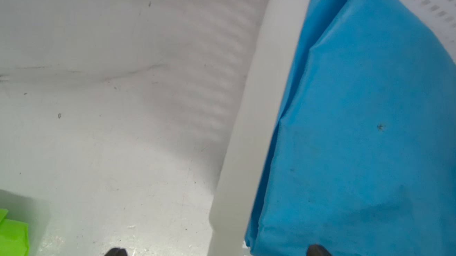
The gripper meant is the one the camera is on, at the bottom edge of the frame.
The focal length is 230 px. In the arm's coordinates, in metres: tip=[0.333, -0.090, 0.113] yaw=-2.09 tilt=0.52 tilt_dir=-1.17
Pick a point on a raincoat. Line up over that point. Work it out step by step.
Raincoat: at (370, 131)
Going straight down, the gripper lands at: (206, 254)
Gap right in the picture: about 0.169 m
Gap up in the picture: about 0.037 m
Picture right, in the arm's axes = (cos(yaw), sin(yaw)) = (cos(-2.09), sin(-2.09)) = (-0.496, -0.868)
Picture up, in the arm's axes = (-sin(yaw), cos(yaw)) = (0.868, -0.496)
Move = gap right * picture right + gap up * picture up = 0.169 * (-0.496, -0.868) + 0.037 * (0.868, -0.496) = (-0.052, -0.165) m
New position = tip + move = (0.333, -0.090) + (-0.052, -0.165) = (0.281, -0.255) m
Length of the move = sqrt((-0.052)^2 + (-0.165)^2) = 0.173 m
Lined up already (within 0.02 m)? 0.173 >= 0.02, so no
